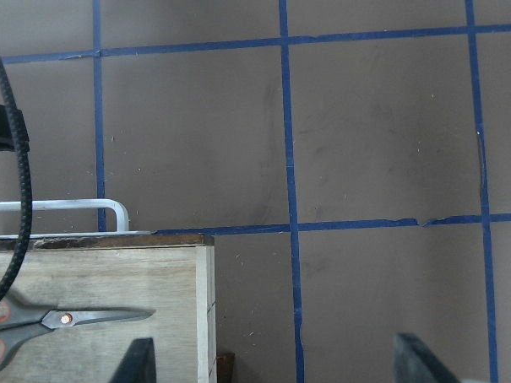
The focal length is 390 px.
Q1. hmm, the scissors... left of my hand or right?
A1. left

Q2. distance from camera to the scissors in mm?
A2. 369

